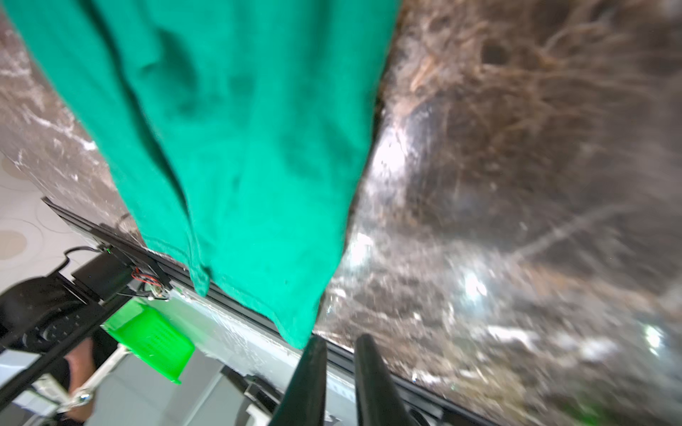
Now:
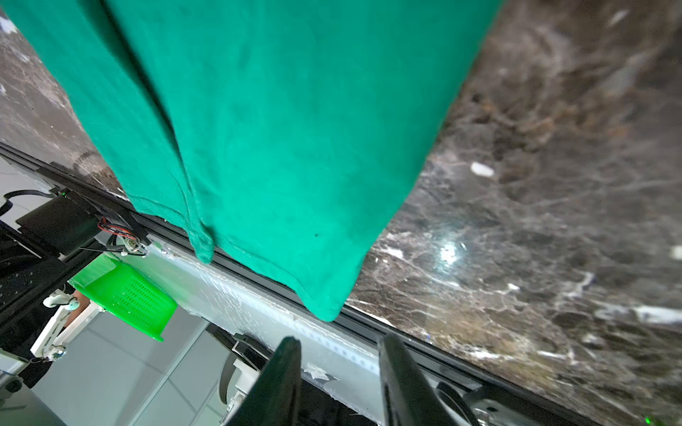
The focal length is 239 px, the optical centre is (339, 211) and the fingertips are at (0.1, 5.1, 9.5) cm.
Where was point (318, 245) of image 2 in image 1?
[288, 289]
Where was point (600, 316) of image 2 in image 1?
[474, 337]
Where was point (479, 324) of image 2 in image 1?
[414, 349]
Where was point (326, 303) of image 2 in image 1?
[295, 333]
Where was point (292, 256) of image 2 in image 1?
[270, 294]
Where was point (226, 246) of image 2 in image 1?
[220, 282]
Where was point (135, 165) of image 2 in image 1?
[152, 216]
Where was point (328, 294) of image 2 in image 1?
[296, 325]
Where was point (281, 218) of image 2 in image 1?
[259, 268]
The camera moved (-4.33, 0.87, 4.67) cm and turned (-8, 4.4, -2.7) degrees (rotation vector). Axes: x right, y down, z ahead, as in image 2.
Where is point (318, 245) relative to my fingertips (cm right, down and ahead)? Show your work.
In image 1: (288, 289)
Lens distortion: small
Corrected for the turn = (288, 289) rotated by (8, -4.4, 2.7) degrees = (268, 252)
Parallax in x = 268 - 318 = -50 px
Pixels from centre = 268 - 339 = -71 px
Depth = (focal length * move right - pixels from centre * move ahead) / parallax = (239 * (-4.33) - (-71) * 4.67) / (-50) = (-1034.87 - (-331.57)) / (-50) = -703.3 / (-50) = 14.1 cm
Right of the camera = (x - centre x) * depth / focal length = (318 - 339) * 14.1 / 239 = -1.2 cm
Down from the camera = (y - centre y) * depth / focal length = (245 - 211) * 14.1 / 239 = 2.0 cm
From the fingertips = (right, down, depth) - fingertips = (-1.2, 2.0, 14.1) - (0.1, 5.1, 9.5) = (-1.3, -3.1, 4.6) cm
Is that point where the fingertips would close? no
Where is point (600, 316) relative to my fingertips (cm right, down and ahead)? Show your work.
In image 1: (474, 337)
Lens distortion: small
Corrected for the turn = (474, 337) rotated by (8, -4.4, 2.7) degrees = (439, 298)
Parallax in x = 439 - 600 = -161 px
Pixels from centre = 439 - 339 = 100 px
Depth = (focal length * move right - pixels from centre * move ahead) / parallax = (239 * (-4.33) - 100 * 4.67) / (-161) = (-1034.87 - 467) / (-161) = -1501.87 / (-161) = 9.3 cm
Right of the camera ≈ 10.2 cm
Down from the camera ≈ 3.8 cm
From the fingertips = (right, down, depth) - fingertips = (10.2, 3.8, 9.3) - (0.1, 5.1, 9.5) = (10.1, -1.3, -0.2) cm
Is that point where the fingertips would close? no
